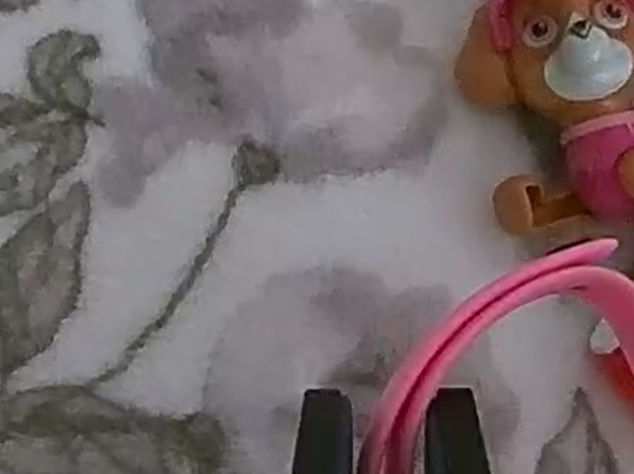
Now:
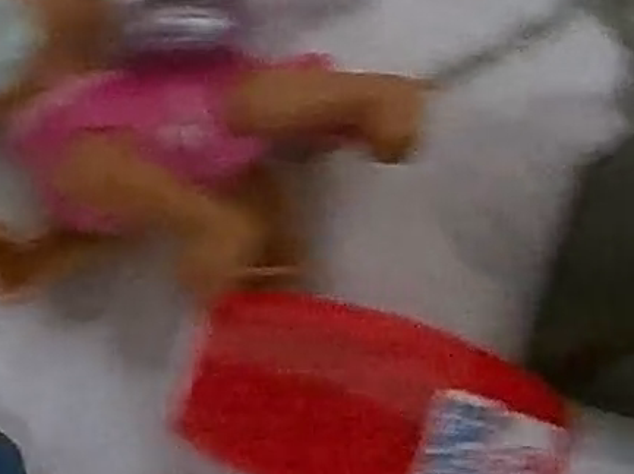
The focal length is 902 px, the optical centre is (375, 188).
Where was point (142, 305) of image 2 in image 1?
hidden
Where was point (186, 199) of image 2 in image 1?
out of view
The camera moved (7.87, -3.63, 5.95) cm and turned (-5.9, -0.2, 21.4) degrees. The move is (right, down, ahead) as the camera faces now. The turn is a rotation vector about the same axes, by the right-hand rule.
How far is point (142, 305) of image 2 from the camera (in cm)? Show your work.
Match in image 1: hidden, so can't triangulate
Depth ≈ 12.8 cm
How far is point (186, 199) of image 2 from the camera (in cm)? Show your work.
Match in image 1: out of view, so can't triangulate
Depth ≈ 10.9 cm
